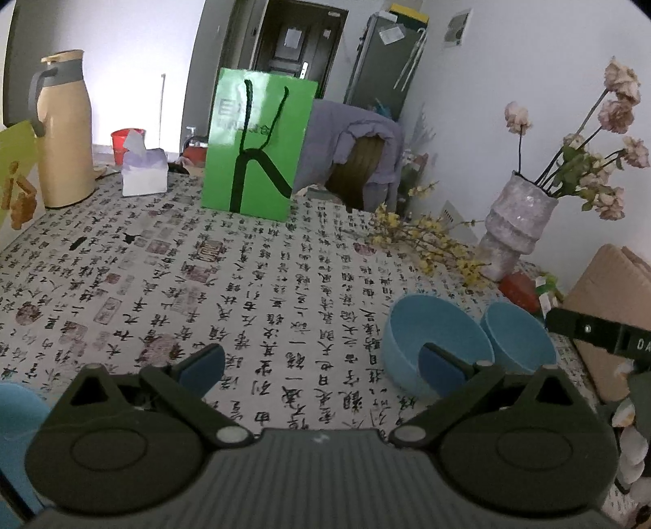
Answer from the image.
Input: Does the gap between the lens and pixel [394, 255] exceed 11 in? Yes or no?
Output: Yes
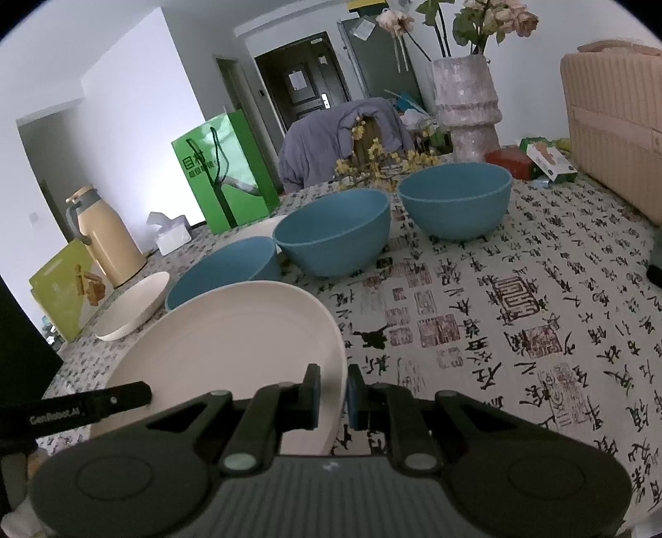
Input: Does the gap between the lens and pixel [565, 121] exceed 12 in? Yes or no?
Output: Yes
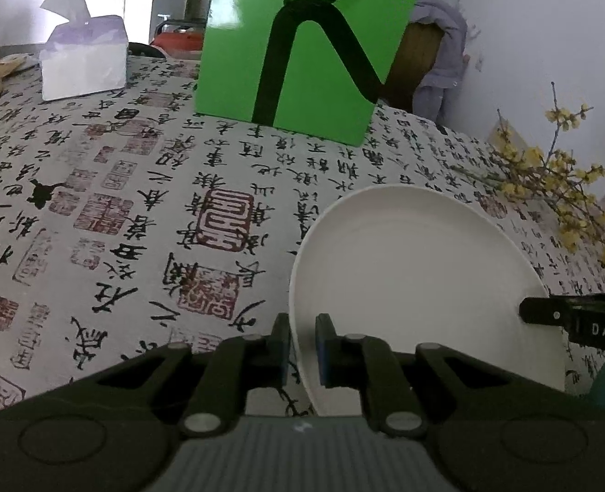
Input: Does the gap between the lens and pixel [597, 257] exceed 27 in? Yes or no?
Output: No
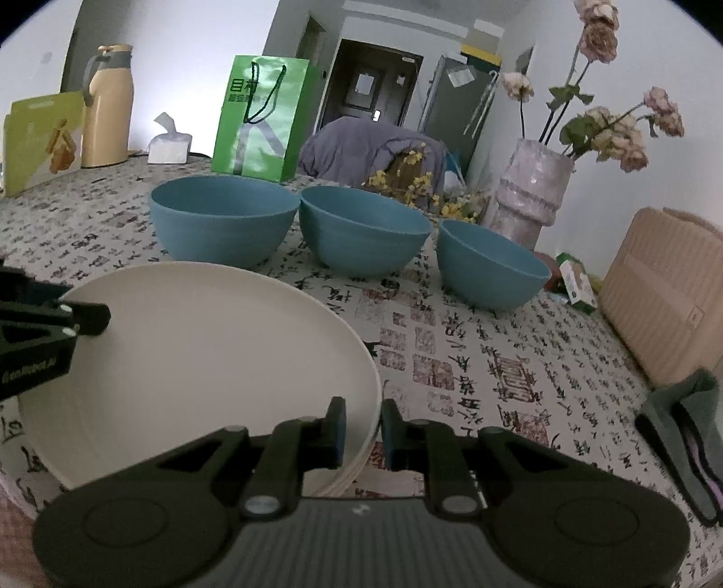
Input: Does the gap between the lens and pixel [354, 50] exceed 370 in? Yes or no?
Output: No
